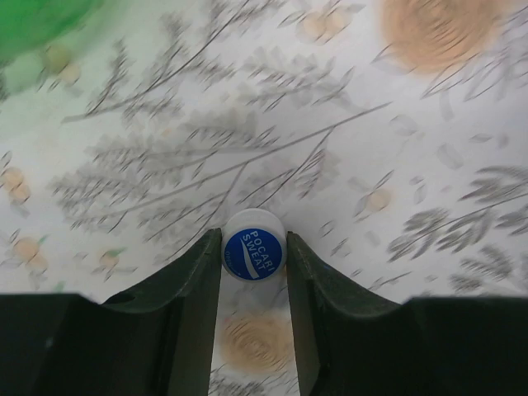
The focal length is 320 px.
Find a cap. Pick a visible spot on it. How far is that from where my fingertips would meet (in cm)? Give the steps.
Where the fingertips would meet: at (254, 240), depth ≈ 14.9 cm
Cap: at (253, 235), depth ≈ 13.4 cm
Ahead = object depth − fingertip depth = 13.4 − 14.9 = -1.5 cm
Right of the fingertips ≈ 0.0 cm
Down from the fingertips ≈ -0.4 cm
Total distance = √(ahead² + right² + down²) = √((-1.5)² + 0.0² + (-0.4)²) = 1.6 cm
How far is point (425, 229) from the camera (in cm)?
14.7
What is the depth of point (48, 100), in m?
0.139
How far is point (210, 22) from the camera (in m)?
0.126
